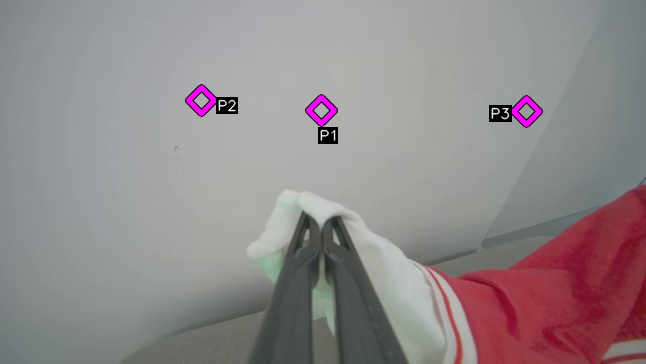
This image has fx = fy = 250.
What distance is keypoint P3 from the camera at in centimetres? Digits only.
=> 46.8
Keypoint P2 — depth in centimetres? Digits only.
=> 33.5
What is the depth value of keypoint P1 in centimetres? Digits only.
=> 37.8
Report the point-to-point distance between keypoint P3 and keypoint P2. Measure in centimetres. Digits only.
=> 57.6
